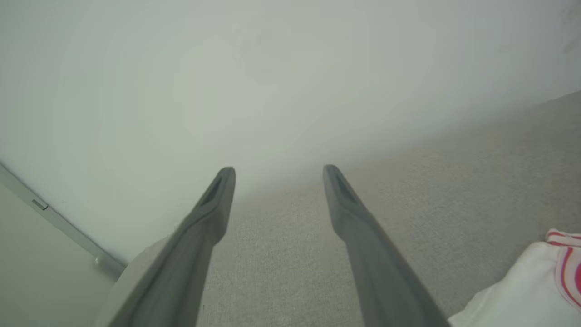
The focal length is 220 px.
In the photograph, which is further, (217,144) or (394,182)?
(217,144)

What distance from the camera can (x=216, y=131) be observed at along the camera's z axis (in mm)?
506

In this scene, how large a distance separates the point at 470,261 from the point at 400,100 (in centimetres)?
39.6

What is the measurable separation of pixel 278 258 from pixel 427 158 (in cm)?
29.8

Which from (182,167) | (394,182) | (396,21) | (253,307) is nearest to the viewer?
(253,307)

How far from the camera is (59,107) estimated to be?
1.424 feet

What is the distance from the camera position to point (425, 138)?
58.5cm

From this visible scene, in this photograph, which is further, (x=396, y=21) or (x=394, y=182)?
(x=396, y=21)

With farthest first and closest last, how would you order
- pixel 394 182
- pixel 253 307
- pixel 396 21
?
pixel 396 21 > pixel 394 182 > pixel 253 307

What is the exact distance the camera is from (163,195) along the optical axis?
0.570m

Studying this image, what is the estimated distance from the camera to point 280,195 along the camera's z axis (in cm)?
42.8

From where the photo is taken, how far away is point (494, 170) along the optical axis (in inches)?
12.07

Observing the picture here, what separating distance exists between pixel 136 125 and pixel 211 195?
1.642 feet

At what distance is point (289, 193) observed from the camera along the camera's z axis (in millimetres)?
423

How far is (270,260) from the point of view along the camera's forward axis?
0.305 meters

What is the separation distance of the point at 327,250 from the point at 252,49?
1.261 feet

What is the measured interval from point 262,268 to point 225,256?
0.074m

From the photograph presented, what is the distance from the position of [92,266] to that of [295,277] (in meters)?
0.671

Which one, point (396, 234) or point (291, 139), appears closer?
point (396, 234)

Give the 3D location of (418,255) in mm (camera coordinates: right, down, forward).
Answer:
(143, 112, 244)

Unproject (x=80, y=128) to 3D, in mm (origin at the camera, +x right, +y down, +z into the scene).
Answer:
(-455, -60, 461)

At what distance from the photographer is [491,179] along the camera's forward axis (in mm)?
296

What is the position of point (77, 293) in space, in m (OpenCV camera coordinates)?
(-0.547, 0.353, 0.529)
